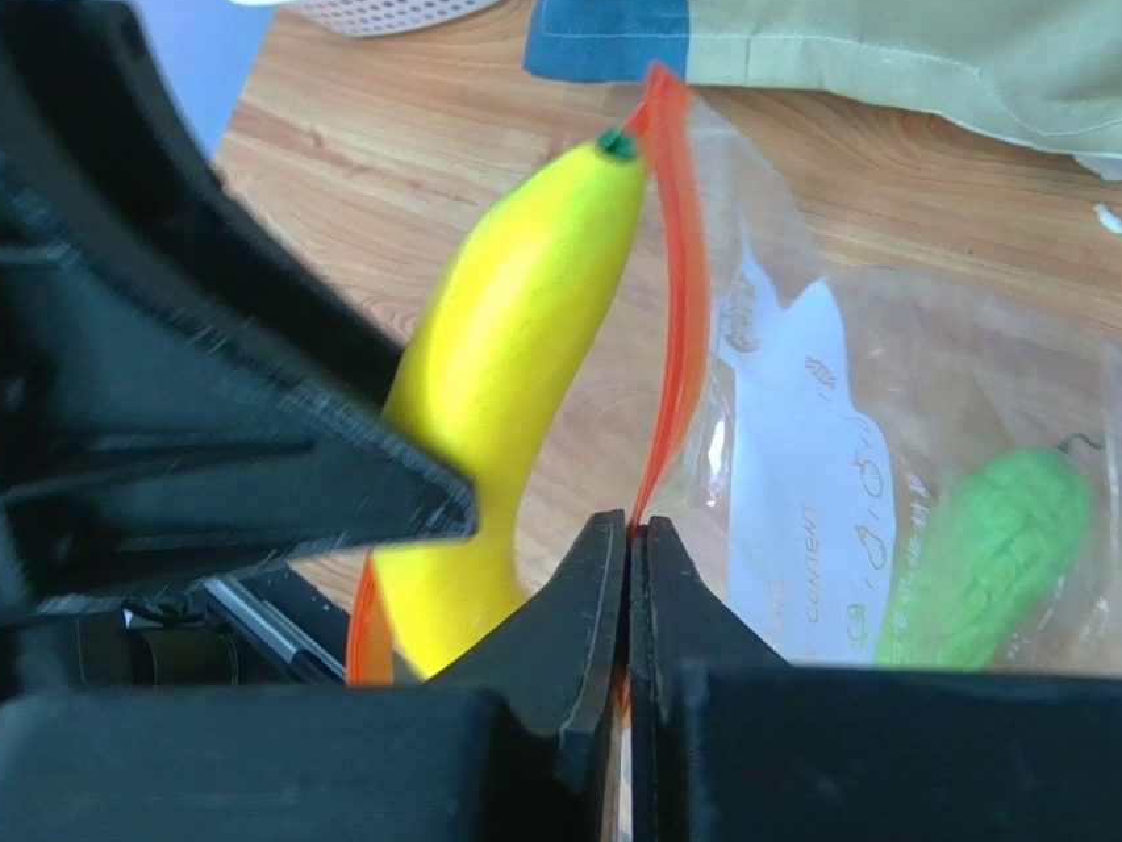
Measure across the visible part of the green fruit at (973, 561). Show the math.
True size ≈ 4.7 cm
Endpoints: (929, 524), (1031, 611)
Apparent size = √((1031 - 929)² + (611 - 524)²) = 134 px
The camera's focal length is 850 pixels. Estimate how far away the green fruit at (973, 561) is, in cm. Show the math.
Distance = focal length × true size / apparent size = 850 × 4.7 / 134 = 29.8 cm
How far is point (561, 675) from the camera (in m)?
0.082
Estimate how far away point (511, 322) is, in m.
0.158
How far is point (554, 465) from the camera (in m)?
0.446
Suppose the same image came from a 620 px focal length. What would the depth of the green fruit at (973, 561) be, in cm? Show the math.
Distance = focal length × true size / apparent size = 620 × 4.7 / 134 = 21.7 cm
